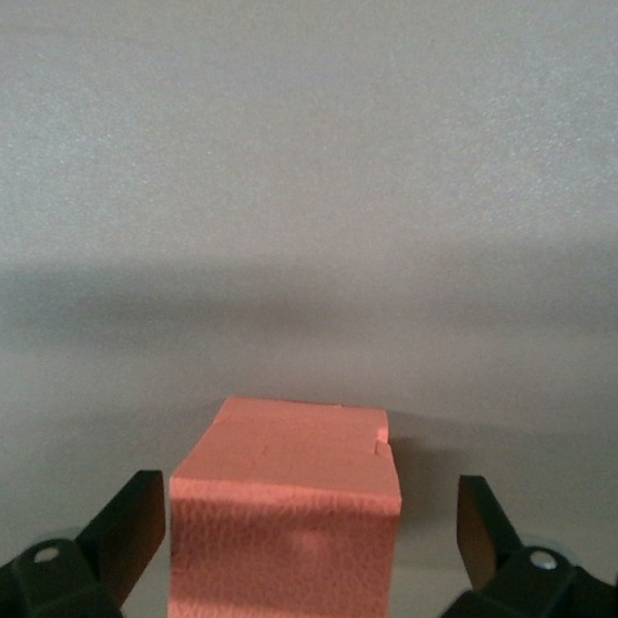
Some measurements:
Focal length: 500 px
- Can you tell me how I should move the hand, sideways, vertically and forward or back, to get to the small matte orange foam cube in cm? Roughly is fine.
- 0 centimetres to the left, 2 centimetres up, 4 centimetres back
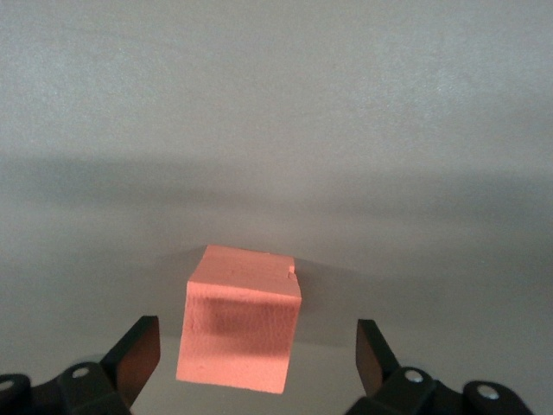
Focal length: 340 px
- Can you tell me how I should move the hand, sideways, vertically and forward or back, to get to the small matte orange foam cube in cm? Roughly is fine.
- 1 centimetre to the left, 2 centimetres up, 0 centimetres forward
